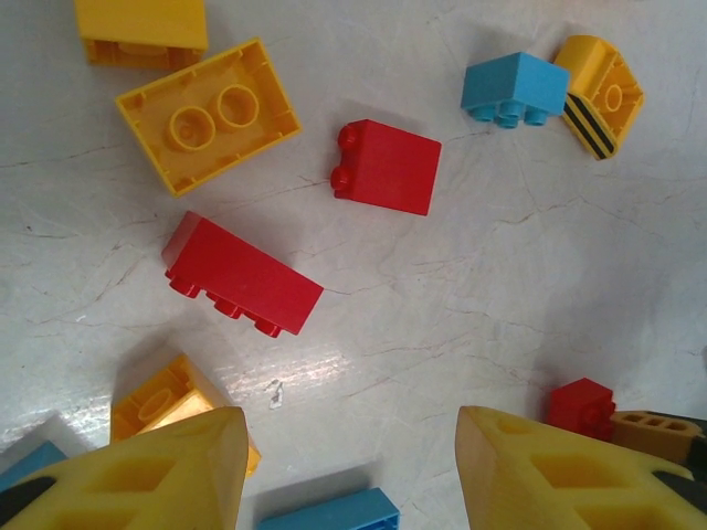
I'd like the distance from the camera to the red brick seen at 244,275. Measure in inches. Roughly is fine. Return JSON.
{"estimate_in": 5}

Q: distance between the red brick seen at 244,275 and point 223,367? Measure in inches. Roughly is fine. Return JSON.
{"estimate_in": 2}

depth from camera for point 223,367
Measure in inches. Roughly is fine. Return JSON.
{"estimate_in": 7}

What's the camera depth reading for point 102,54? Measure in inches. Roughly is fine. Return JSON.
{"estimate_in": 5}

Determine whether point 91,168 is positioned farther from the camera than point 455,264. Return JSON.
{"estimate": false}

camera to point 200,41 distance pls
Measure in inches. Roughly is fine. Return JSON.
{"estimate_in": 5}

I'd like the distance from the camera to point 433,396. Measure in inches. Roughly is fine. Return JSON.
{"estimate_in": 9}

